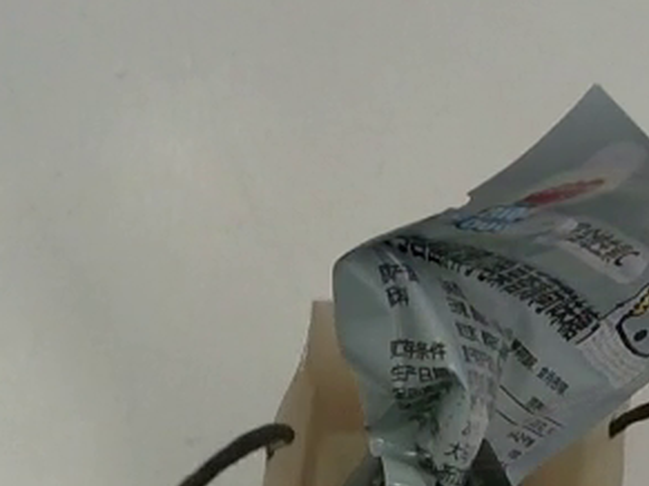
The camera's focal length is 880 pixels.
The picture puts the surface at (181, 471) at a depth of 44.4 centimeters.
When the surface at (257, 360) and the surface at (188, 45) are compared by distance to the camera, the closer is the surface at (257, 360).
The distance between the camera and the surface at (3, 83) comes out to 54.0 centimeters.
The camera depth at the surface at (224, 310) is 47.8 centimeters.
